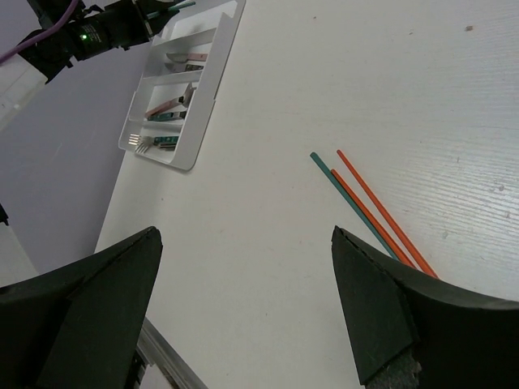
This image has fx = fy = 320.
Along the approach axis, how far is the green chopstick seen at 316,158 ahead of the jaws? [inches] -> 7.8 inches
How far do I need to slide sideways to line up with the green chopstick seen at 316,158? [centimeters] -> 7.3 centimeters to the right
